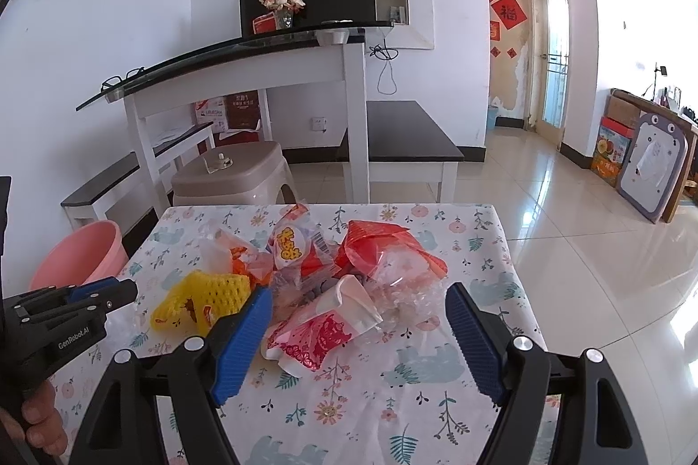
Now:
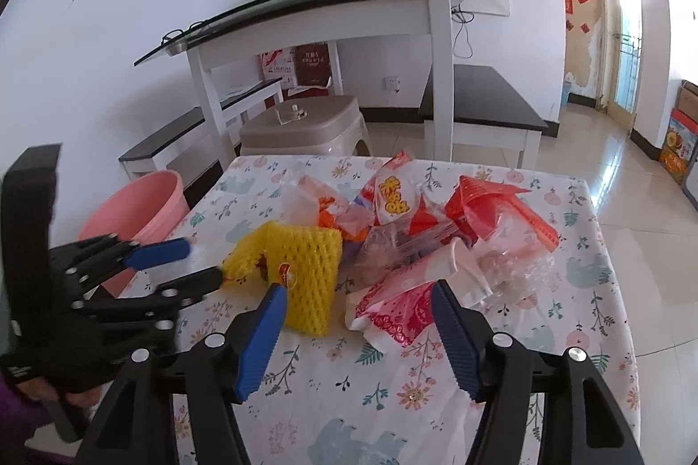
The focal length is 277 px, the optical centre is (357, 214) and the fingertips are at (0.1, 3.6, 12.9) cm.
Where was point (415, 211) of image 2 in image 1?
[305, 257]
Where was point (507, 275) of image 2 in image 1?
[392, 304]
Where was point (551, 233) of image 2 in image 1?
[441, 262]
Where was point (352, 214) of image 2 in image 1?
[260, 260]
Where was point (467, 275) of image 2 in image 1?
[358, 306]
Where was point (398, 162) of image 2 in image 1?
[296, 213]
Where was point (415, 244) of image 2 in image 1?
[308, 284]
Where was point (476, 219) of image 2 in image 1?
[359, 259]
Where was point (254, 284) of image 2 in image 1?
[187, 325]
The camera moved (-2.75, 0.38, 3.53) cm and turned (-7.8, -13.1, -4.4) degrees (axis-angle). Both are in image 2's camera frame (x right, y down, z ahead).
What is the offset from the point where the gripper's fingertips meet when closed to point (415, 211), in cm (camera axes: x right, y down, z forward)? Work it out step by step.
Match in image 1: (305, 257)
Lens distortion: small
Corrected for the turn = (305, 257) rotated by (7.8, 13.1, 4.4) degrees = (368, 217)
Disparity in x = 368 − 415 = -47 px
Pixels from centre = 368 − 357 = 11 px
Depth = (focal length × move right − pixels from centre × move ahead) / disparity = (277 × (-2.75) − 11 × 3.53) / (-47) = (-761.75 − 38.83) / (-47) = -800.58 / (-47) = 17.0 cm
Right of the camera = (x − centre x) × depth / focal length = (415 − 357) × 17.0 / 277 = 3.6 cm
Down from the camera = (y − centre y) × depth / focal length = (211 − 214) × 17.0 / 277 = -0.2 cm
Offset = (right, down, depth) − fingertips = (3.6, -0.2, 17.0) − (0.1, 3.6, 12.9) = (3.5, -3.8, 4.1) cm
Would closing now pinch that exact spot? no
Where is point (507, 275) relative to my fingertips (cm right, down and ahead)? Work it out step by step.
Match in image 1: (392, 304)
Lens distortion: too large to triangulate
Estimated depth ≈ 15.3 cm
Right of the camera ≈ 9.4 cm
Down from the camera ≈ 3.9 cm
Offset = (right, down, depth) − fingertips = (9.4, 3.9, 15.3) − (0.1, 3.6, 12.9) = (9.3, 0.3, 2.4) cm
Would closing now pinch that exact spot? no
